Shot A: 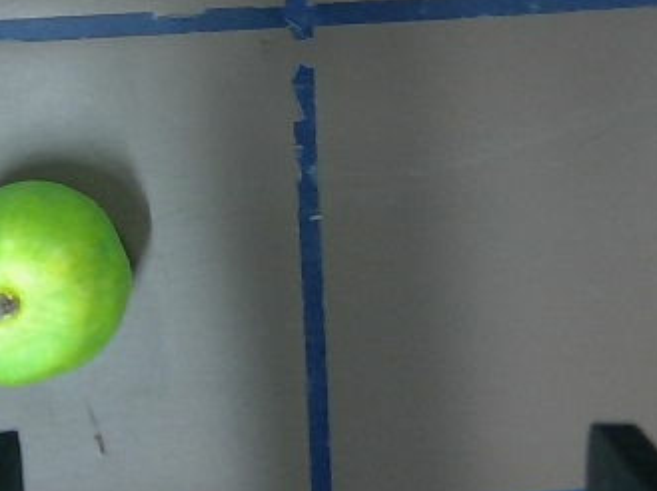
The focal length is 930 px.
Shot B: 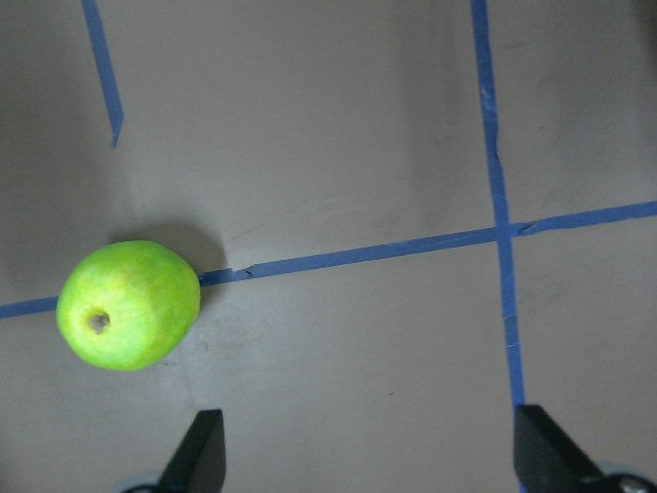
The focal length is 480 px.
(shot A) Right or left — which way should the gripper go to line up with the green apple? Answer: left
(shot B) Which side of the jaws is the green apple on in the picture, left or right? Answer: left
